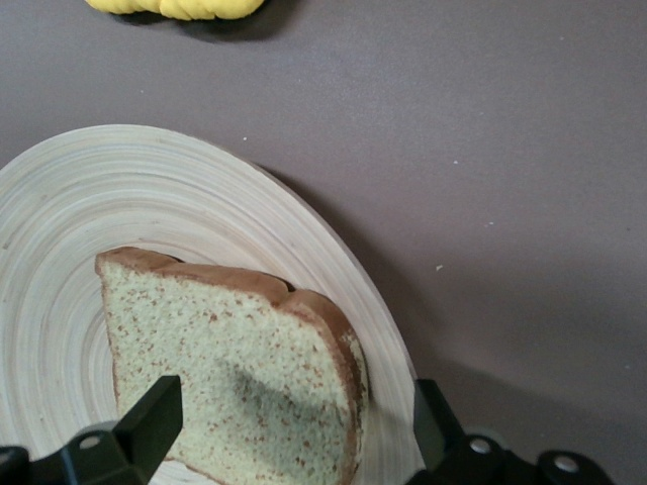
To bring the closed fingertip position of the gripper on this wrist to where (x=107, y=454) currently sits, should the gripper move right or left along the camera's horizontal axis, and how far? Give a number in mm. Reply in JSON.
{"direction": "left", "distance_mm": 46}

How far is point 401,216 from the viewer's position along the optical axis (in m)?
0.18

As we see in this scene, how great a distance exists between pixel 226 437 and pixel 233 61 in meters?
0.18

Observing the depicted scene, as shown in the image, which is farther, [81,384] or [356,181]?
[81,384]

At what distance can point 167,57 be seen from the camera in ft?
0.67

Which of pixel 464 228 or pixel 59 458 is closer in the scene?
pixel 59 458

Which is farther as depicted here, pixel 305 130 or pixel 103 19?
pixel 103 19

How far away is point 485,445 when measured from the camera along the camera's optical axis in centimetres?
10.2

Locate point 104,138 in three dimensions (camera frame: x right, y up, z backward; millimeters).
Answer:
(-101, 48, -177)

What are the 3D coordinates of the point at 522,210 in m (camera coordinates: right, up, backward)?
(0.082, 0.014, -0.163)

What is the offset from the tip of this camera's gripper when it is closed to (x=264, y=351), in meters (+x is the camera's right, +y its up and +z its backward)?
(-0.015, 0.015, -0.001)

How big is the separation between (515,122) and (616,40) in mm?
43

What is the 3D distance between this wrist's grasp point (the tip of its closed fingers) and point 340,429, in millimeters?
23

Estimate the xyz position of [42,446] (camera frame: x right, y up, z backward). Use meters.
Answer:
(-0.180, -0.128, -0.246)

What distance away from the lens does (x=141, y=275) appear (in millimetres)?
183

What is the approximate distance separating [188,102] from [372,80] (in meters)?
0.10

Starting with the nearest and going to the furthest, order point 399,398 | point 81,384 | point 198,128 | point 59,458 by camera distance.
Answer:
point 59,458
point 399,398
point 198,128
point 81,384

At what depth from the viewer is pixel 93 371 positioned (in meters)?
0.23

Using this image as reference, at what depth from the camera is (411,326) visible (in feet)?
0.60

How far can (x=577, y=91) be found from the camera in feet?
0.49

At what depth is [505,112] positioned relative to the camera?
0.16 m

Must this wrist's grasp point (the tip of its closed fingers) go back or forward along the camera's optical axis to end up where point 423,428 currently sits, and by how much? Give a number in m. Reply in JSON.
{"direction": "back", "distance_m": 0.031}

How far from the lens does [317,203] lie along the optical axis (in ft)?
0.62

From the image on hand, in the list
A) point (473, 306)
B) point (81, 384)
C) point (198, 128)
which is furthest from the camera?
point (81, 384)

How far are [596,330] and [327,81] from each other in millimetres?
159

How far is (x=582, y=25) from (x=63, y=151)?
23.1 centimetres

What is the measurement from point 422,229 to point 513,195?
0.131 ft
